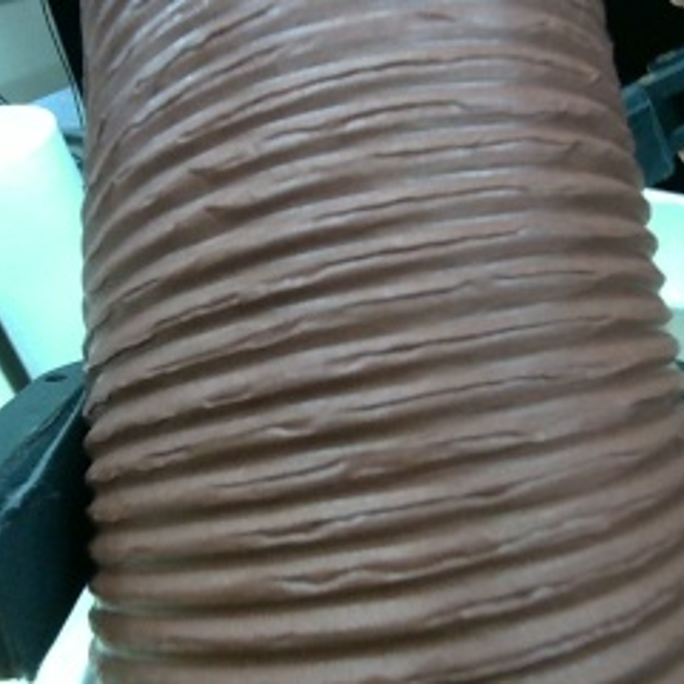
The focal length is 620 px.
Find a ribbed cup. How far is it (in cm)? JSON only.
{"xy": [380, 343], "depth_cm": 5.3}
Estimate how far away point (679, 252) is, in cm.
24.7
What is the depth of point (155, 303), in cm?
6.0
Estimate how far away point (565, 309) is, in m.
0.056
